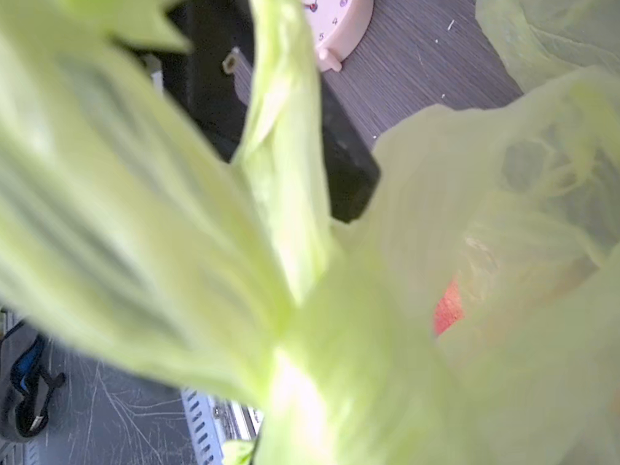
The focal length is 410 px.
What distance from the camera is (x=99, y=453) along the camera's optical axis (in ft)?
1.885

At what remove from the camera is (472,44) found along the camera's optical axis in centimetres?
35.7

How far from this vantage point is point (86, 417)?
60.9 centimetres

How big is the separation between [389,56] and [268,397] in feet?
1.302

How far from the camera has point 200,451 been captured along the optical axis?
46.5cm

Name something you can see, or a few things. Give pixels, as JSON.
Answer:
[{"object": "peach", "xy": [447, 312]}]

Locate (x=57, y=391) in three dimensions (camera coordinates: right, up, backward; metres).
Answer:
(-0.397, -0.229, -0.673)

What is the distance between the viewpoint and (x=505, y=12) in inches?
11.87

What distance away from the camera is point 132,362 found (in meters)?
0.073

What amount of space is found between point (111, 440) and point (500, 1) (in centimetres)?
63.5

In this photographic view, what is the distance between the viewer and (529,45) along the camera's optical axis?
293mm

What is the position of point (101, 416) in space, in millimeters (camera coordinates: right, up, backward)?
(-285, -230, -588)

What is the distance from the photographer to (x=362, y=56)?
0.431 meters
